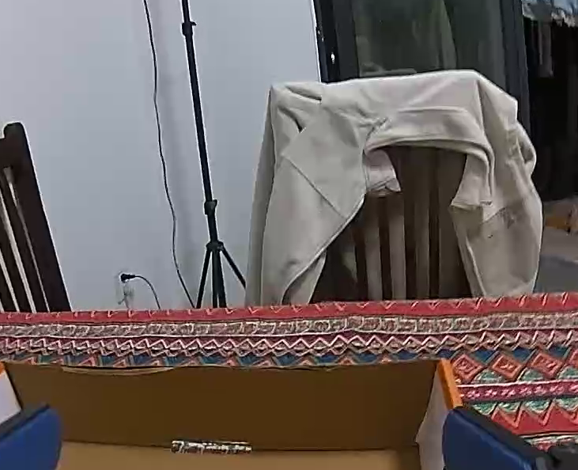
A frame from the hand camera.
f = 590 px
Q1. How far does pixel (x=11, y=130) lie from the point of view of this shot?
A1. 110.5 cm

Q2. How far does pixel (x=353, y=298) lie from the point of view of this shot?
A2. 120.7 cm

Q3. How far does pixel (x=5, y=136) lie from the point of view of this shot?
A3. 109.8 cm

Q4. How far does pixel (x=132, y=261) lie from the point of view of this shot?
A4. 162.9 cm

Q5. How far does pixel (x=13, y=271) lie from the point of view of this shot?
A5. 106.7 cm

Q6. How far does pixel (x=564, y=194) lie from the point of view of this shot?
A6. 317.0 cm

